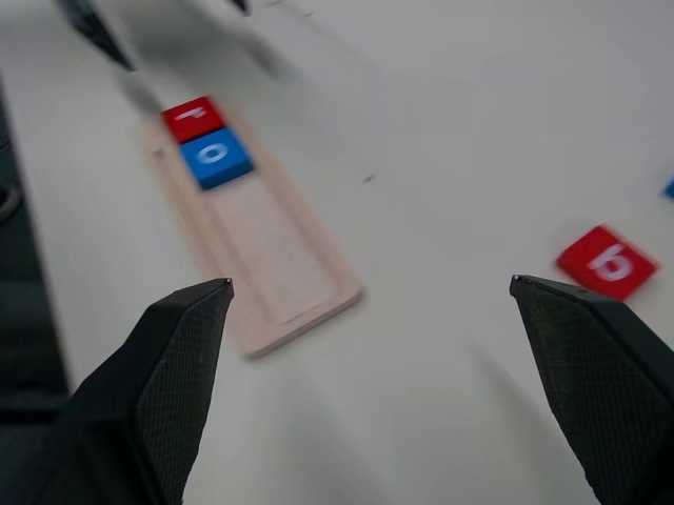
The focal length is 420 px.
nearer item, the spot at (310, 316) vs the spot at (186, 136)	the spot at (310, 316)
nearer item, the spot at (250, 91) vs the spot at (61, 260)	the spot at (61, 260)
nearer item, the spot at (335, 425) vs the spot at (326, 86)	the spot at (335, 425)
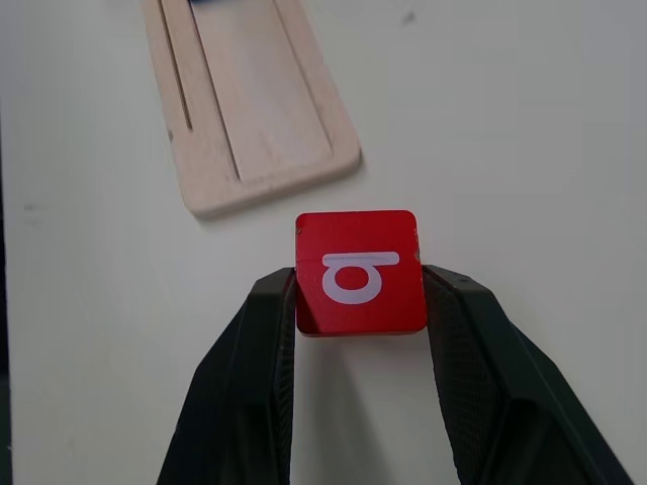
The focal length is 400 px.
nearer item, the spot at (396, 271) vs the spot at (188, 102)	the spot at (396, 271)
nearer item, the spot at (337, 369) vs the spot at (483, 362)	the spot at (483, 362)
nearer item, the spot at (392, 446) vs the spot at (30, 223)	the spot at (392, 446)
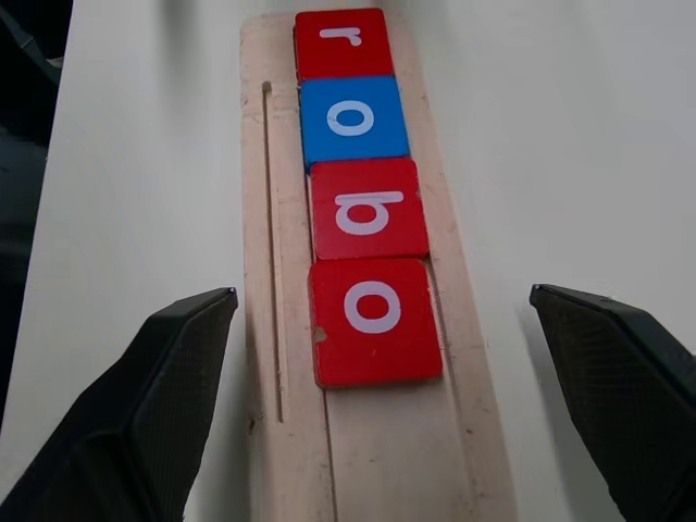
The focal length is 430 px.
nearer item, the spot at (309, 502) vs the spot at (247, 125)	the spot at (309, 502)
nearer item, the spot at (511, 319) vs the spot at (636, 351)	the spot at (636, 351)
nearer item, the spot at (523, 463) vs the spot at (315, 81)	the spot at (523, 463)
